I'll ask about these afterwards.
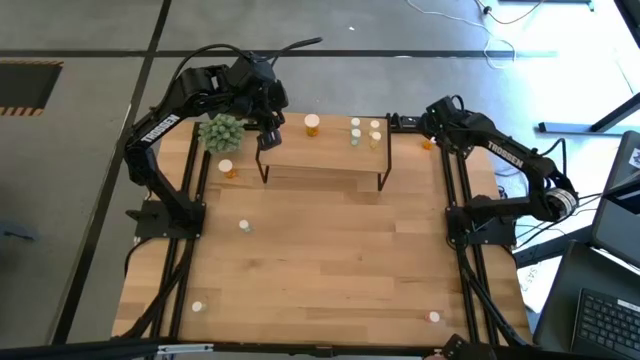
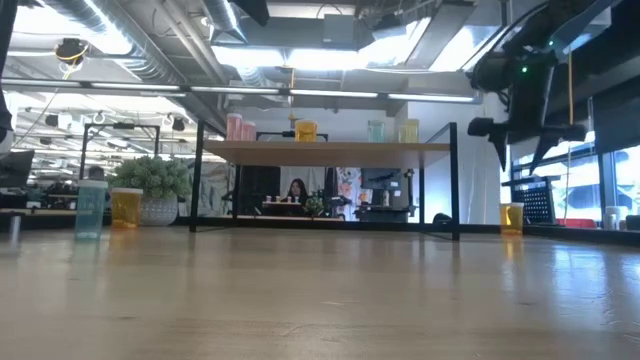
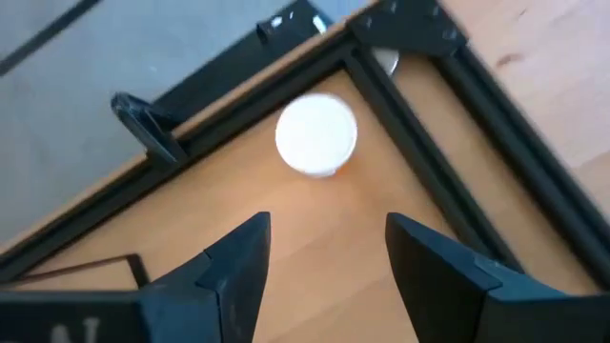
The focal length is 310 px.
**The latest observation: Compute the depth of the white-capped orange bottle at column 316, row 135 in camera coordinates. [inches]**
The white-capped orange bottle at column 316, row 135 sits about 6.7 inches away.

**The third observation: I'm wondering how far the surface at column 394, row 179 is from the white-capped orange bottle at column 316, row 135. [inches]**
Approximately 3.3 inches.

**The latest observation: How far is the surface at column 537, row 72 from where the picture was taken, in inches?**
I'd say 8.5 inches.

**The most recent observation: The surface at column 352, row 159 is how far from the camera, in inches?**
I'd say 9.1 inches.

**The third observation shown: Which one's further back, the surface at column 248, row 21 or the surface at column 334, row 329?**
The surface at column 248, row 21 lies farther out.

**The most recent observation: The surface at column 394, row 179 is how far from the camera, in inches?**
About 8.8 inches.

